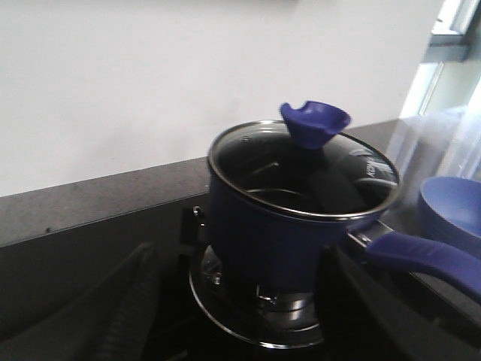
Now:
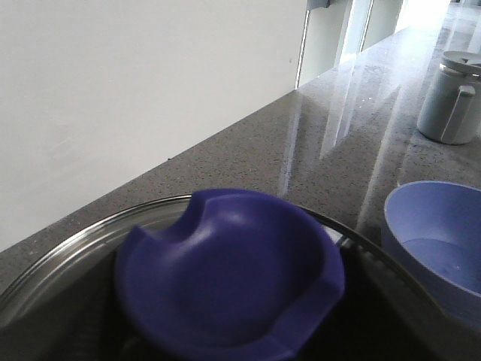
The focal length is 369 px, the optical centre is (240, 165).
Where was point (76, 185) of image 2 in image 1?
hidden
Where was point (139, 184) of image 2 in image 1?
hidden
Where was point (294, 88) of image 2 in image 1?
[398, 116]
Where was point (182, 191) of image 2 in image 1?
hidden
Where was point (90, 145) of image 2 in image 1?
[247, 114]
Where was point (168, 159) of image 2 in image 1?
hidden
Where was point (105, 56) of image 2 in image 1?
[269, 64]
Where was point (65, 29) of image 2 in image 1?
[254, 46]
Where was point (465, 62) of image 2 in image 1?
out of view
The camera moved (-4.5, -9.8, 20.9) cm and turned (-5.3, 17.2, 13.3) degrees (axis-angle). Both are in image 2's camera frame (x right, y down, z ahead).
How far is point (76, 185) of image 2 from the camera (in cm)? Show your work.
Match in image 1: hidden, so can't triangulate
Depth by eye ≈ 37.2 cm
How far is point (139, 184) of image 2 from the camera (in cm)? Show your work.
Match in image 1: hidden, so can't triangulate
Depth by eye ≈ 43.0 cm
